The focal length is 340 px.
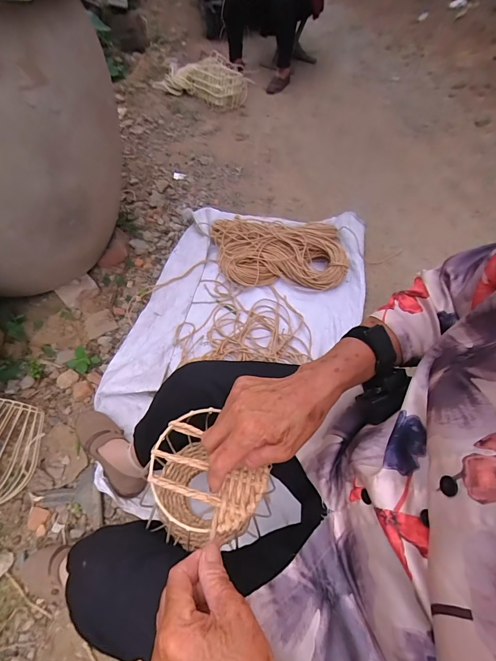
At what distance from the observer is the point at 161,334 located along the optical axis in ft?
3.57

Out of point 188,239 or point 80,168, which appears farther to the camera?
point 188,239

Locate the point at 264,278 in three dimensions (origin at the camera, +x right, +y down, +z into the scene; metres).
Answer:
(0.061, -0.191, 1.228)

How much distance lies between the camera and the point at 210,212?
1460mm

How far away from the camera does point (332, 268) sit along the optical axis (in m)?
1.17

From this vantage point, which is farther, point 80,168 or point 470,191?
point 470,191

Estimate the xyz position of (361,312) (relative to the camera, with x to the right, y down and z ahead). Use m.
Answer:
(0.379, -0.060, 1.125)

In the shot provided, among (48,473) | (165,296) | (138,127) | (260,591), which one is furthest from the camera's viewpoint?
(138,127)

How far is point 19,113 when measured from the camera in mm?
684

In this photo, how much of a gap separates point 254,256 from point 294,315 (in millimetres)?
287

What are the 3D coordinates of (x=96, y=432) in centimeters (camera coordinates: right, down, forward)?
(-36.4, 24.6, 80.7)

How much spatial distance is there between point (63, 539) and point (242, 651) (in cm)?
73.1

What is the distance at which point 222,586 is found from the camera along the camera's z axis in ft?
0.84

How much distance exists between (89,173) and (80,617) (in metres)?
0.98

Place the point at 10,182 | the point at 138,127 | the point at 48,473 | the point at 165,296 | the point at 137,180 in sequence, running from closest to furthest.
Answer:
the point at 10,182 → the point at 48,473 → the point at 165,296 → the point at 137,180 → the point at 138,127

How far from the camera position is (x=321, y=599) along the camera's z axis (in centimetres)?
30.8

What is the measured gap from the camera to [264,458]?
310 millimetres

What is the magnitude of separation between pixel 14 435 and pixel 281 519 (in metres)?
0.74

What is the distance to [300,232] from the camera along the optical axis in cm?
130.3

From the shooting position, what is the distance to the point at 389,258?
1.29m

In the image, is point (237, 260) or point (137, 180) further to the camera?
point (137, 180)

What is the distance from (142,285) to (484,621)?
1228 mm

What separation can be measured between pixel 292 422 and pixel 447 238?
146.1 cm
